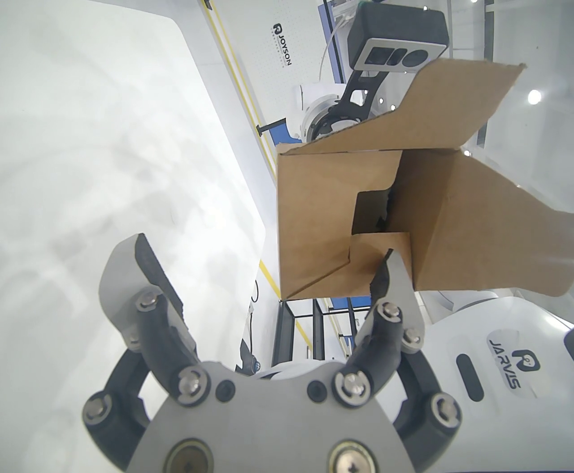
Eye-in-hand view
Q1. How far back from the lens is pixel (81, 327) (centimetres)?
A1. 19

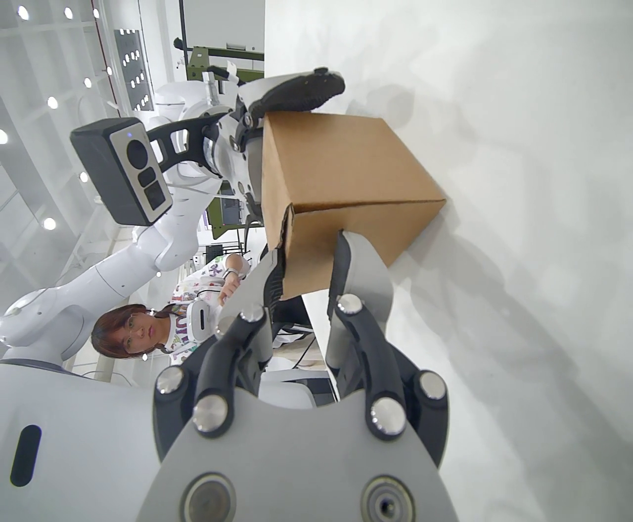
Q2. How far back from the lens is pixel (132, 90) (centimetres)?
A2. 557

